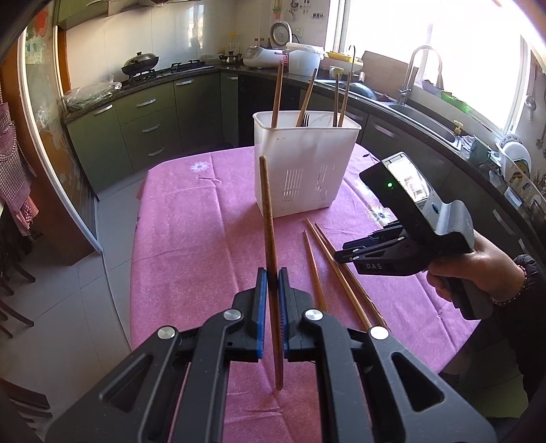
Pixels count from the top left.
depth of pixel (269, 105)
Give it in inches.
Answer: Estimated at 45in.
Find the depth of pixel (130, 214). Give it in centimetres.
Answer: Roughly 126cm from the viewpoint.
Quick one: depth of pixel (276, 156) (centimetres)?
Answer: Pixel (276, 156) sits about 25cm away.
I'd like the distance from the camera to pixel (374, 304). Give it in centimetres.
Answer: The camera is 25cm from pixel (374, 304).
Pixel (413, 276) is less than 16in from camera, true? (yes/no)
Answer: Yes
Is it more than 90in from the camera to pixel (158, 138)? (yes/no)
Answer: No
